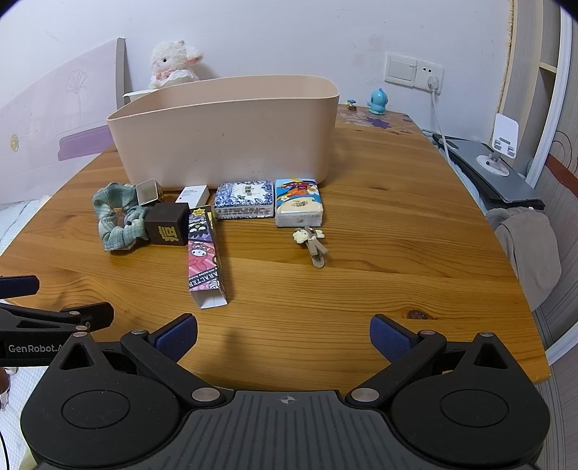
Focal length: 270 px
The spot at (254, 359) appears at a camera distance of 7.3 inches.
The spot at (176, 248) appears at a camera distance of 10.6 inches.
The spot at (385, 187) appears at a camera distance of 13.9 inches.
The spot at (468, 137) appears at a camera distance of 26.7 inches.
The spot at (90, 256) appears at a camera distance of 10.3 inches.
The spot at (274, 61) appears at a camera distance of 24.5 inches.
